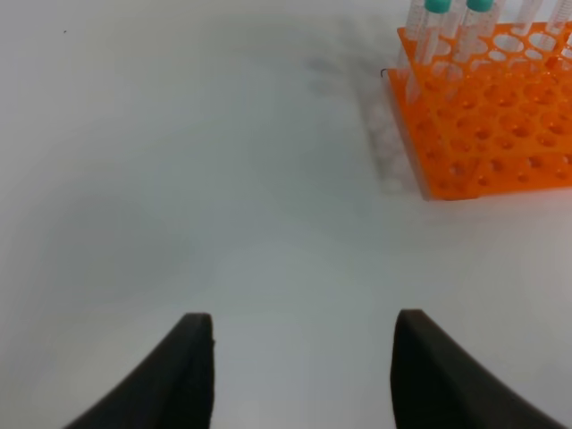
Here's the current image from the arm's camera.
Prompt: Could you estimate how far point x=451, y=53 is from the camera? Report lengths in cm. Just the number.
Response: 39.0

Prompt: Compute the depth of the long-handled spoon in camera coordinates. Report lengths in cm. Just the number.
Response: not visible

Prompt: What's the z-distance of point x=461, y=399 from the camera? Report lengths in cm. Just the number.
Response: 8.5

Prompt: Where in the image do you see a rack, and how far from the camera (in cm)?
Response: x=491, y=115, 38.3 centimeters

